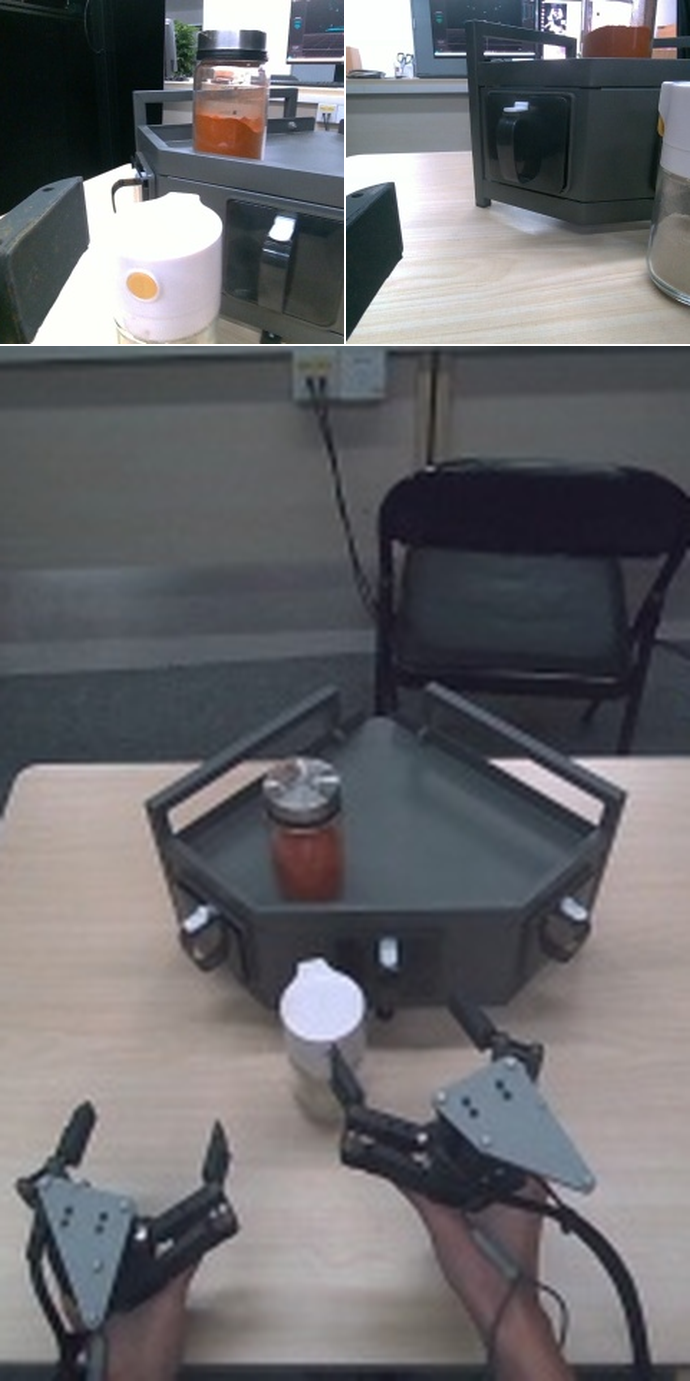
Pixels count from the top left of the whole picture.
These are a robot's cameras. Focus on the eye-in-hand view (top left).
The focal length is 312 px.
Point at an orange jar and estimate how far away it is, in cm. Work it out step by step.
Pixel: (231, 98)
Edges: (194, 94), (268, 94)
Size in the image = 268 - 194 = 74 px
True size ≈ 6.1 cm
Depth = focal length · true size / size in the image = 312 · 6.1 / 74 = 25.7 cm
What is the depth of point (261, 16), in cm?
369.8
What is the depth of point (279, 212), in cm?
20.8
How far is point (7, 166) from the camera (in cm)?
129.7
